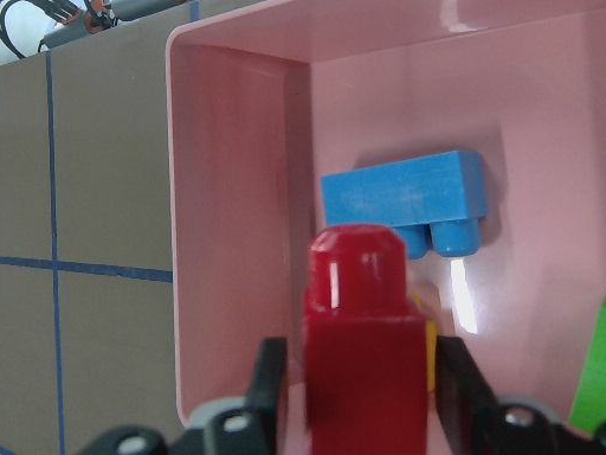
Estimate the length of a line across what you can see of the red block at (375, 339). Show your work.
Actual size ~ 3.2 cm
Edges: (304, 339), (431, 339)
Size in the image = 431 - 304 = 127 px
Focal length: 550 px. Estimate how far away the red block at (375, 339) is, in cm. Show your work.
Depth = focal length * actual size / size in the image = 550 * 3.2 / 127 = 13.9 cm
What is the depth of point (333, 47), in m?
0.359
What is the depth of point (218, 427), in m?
0.109
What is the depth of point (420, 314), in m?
0.139
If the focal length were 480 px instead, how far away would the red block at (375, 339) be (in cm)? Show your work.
Depth = focal length * actual size / size in the image = 480 * 3.2 / 127 = 12.1 cm
